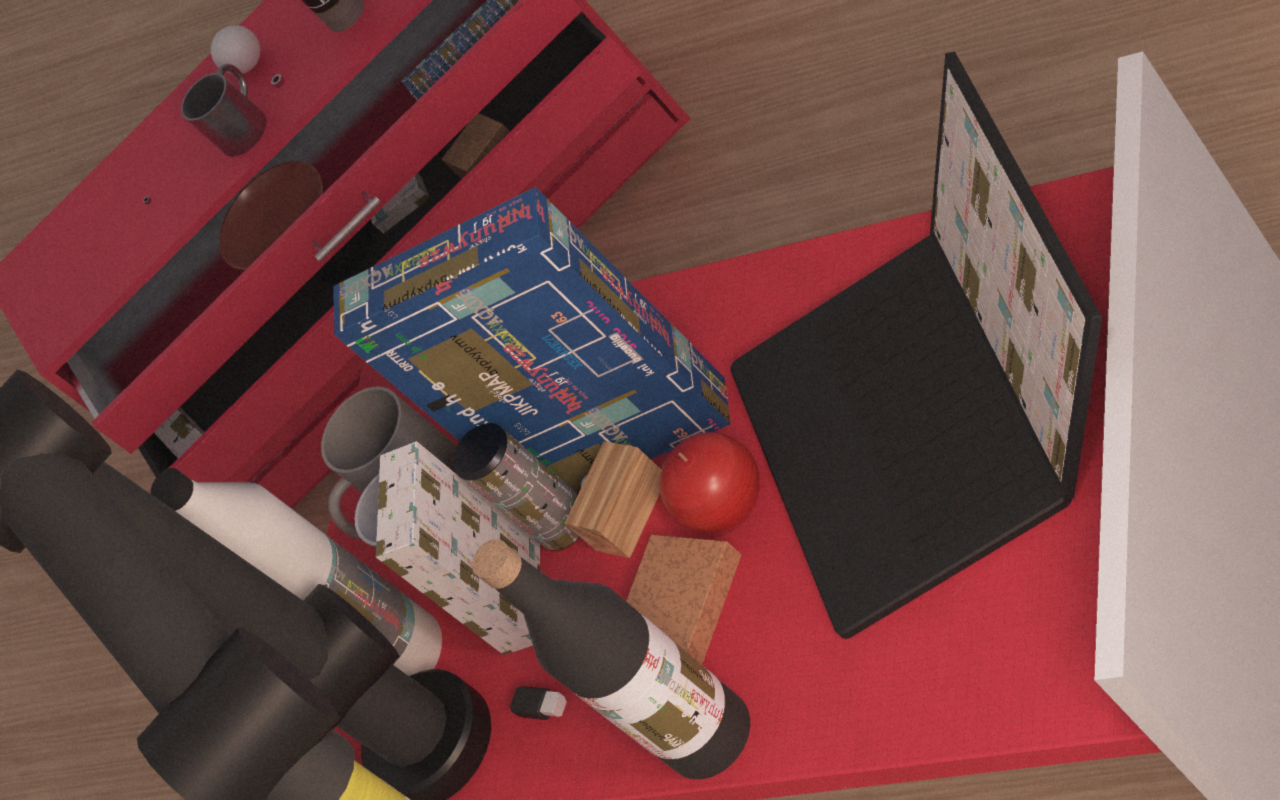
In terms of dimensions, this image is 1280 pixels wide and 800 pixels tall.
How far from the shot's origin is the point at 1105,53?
3377 millimetres

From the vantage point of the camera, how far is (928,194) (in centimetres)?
341.7

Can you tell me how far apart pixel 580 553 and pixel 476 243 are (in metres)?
0.321

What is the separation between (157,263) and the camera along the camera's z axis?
3.440 meters

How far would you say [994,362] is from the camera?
202.2 cm

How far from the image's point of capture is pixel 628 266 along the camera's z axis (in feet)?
11.991

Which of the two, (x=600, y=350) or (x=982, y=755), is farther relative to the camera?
(x=600, y=350)

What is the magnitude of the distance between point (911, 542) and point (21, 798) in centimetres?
216.1

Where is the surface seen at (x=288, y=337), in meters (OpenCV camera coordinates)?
(-0.476, -0.085, 3.501)

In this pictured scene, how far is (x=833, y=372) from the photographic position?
2106 mm

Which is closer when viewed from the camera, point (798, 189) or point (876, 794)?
point (876, 794)

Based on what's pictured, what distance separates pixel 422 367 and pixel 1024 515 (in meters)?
0.491

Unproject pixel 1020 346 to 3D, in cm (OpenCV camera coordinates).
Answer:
(28.7, -4.0, 195.0)

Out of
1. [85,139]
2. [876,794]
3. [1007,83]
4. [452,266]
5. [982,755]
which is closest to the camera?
[982,755]

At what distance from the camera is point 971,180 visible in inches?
78.31

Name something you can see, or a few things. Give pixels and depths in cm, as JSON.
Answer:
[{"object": "can", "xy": [516, 484], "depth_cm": 210.8}, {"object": "plug", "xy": [537, 703], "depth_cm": 208.7}]

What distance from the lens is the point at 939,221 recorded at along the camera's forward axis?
82.39 inches

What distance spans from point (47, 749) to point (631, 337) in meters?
2.022
